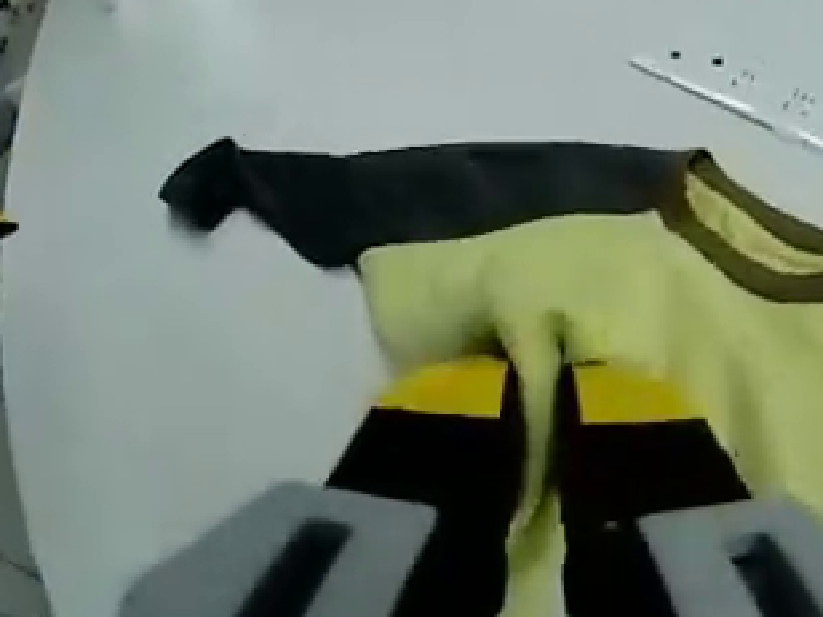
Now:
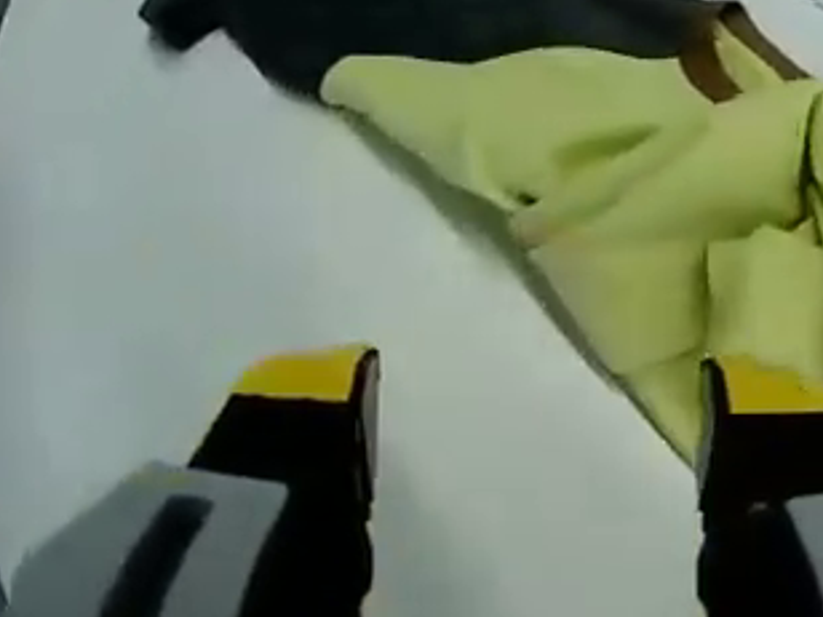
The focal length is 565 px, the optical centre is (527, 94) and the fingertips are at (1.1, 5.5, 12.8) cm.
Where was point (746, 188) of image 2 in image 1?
[726, 323]
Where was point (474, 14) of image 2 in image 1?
[476, 187]
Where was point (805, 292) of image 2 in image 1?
[782, 395]
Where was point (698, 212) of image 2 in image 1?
[691, 346]
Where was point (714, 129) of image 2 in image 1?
[695, 271]
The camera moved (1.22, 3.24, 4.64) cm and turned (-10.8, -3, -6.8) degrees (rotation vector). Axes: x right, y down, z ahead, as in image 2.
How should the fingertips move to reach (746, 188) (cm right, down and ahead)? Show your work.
Match in image 1: (726, 323)
Lens distortion: too large to triangulate
Depth ~ 17.3 cm
Right of the camera ~ 7.2 cm
Down from the camera ~ 3.1 cm
From the fingertips = (right, down, depth) - fingertips = (7.2, 3.1, 17.3) - (1.1, 5.5, 12.8) = (6.1, -2.4, 4.5) cm
Between the fingers? no
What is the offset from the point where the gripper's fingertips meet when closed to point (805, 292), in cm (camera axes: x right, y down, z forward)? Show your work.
Match in image 1: (782, 395)
Lens distortion: too large to triangulate
Depth ~ 15.2 cm
Right of the camera ~ 8.6 cm
Down from the camera ~ 6.1 cm
From the fingertips = (right, down, depth) - fingertips = (8.6, 6.1, 15.2) - (1.1, 5.5, 12.8) = (7.5, 0.6, 2.4) cm
Between the fingers? no
